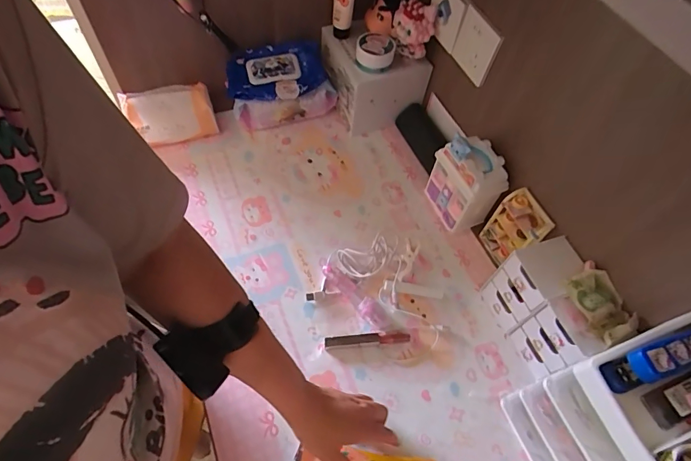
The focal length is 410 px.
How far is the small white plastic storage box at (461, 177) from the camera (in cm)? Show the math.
Endpoints: (461, 134), (461, 231)
Real size ≈ 16.5 cm
Size in pixels = 231 - 134 = 97 px
Depth = focal length × real size / size in pixels = 410 × 16.5 / 97 = 69.7 cm
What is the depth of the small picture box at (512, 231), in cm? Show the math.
Endpoints: (484, 248), (540, 204)
Real size ≈ 11.6 cm
Size in pixels = √((540 - 484)² + (248 - 204)²) = 71 px
Depth = focal length × real size / size in pixels = 410 × 11.6 / 71 = 67.0 cm
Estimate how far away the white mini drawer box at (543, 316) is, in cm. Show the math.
Endpoints: (517, 250), (574, 364)
Real size ≈ 18.6 cm
Size in pixels = √((574 - 517)² + (364 - 250)²) = 127 px
Depth = focal length × real size / size in pixels = 410 × 18.6 / 127 = 60.0 cm
